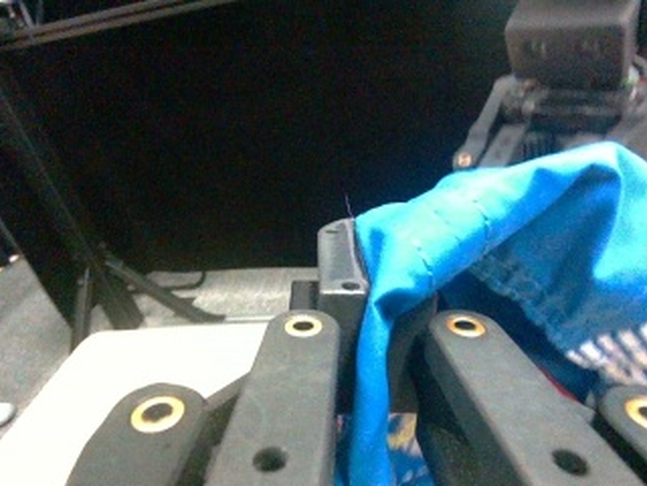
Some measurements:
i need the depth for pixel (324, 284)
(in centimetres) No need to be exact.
8 cm
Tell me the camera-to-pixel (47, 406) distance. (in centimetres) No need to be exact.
50 cm
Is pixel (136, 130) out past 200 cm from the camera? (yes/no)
No
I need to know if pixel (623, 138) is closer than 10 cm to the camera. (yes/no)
No
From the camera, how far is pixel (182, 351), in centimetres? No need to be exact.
54 cm
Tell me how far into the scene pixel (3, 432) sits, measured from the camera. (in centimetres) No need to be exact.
131 cm
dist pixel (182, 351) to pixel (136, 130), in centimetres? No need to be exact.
104 cm
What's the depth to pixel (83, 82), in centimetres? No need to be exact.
130 cm
